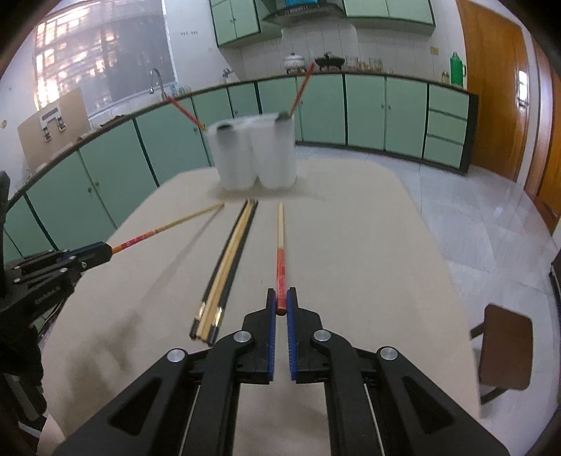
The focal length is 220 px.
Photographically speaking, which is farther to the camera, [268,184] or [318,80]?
[318,80]

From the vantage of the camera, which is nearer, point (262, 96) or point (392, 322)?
point (392, 322)

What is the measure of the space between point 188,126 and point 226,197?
1.410 metres

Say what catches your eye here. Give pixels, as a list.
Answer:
- brown stool [505,337]
- matching chopstick [279,242]

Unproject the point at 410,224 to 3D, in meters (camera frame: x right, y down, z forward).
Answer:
(0.184, -0.020, 0.264)

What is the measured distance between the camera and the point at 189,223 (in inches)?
13.25

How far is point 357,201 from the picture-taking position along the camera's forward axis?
318 millimetres

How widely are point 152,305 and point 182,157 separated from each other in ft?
5.038

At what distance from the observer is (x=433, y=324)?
155mm

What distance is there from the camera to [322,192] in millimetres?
352

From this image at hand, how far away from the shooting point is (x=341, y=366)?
5.7 cm

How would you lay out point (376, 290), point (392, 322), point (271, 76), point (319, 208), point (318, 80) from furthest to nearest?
point (271, 76) → point (318, 80) → point (319, 208) → point (376, 290) → point (392, 322)

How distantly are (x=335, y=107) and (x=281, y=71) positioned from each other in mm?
1097

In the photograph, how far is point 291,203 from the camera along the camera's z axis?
336 millimetres

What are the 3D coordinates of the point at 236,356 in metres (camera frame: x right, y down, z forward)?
(-0.015, 0.040, 0.065)

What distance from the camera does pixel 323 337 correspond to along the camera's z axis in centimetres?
7.3

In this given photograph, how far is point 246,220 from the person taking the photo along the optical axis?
31.2 centimetres

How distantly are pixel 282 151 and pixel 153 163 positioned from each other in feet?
4.447
